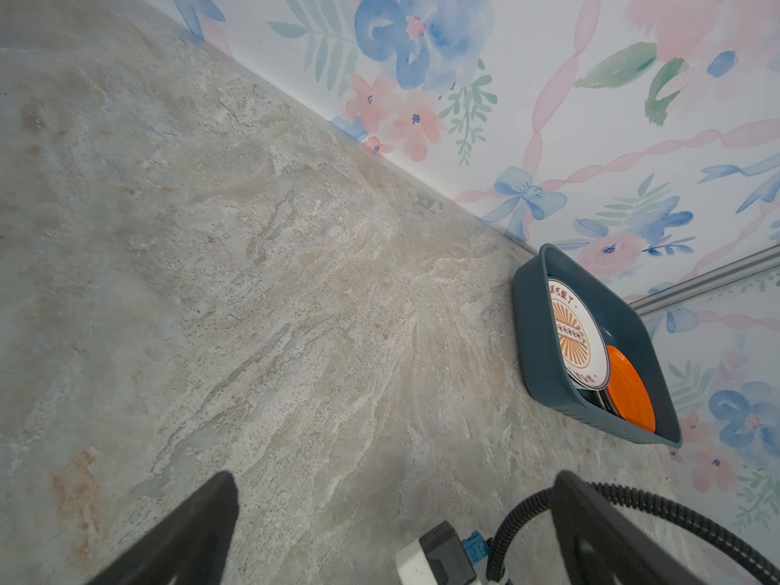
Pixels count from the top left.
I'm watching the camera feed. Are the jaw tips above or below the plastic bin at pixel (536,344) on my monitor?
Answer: The jaw tips appear below the plastic bin at pixel (536,344) in the image.
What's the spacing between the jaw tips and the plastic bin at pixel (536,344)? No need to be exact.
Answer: It measures 40 centimeters.
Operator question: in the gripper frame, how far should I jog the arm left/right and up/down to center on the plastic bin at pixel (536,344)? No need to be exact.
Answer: Move 19 centimeters to the right and 17 centimeters down.
